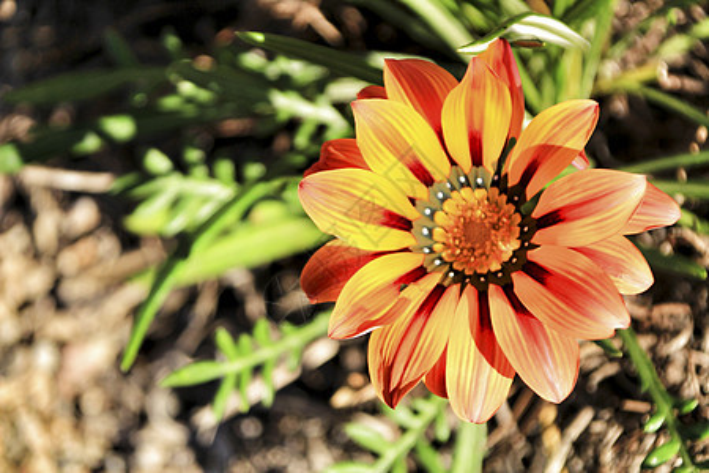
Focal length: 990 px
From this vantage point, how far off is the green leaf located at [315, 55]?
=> Roughly 22.2 centimeters.
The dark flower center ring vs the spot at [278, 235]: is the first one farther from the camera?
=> No.
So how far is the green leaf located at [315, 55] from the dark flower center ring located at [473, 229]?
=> roughly 5.5 centimeters
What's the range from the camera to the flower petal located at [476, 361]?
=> It's 18.5 centimeters away.
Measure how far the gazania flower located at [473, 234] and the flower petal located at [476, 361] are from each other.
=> Looks like 2.9 centimeters.
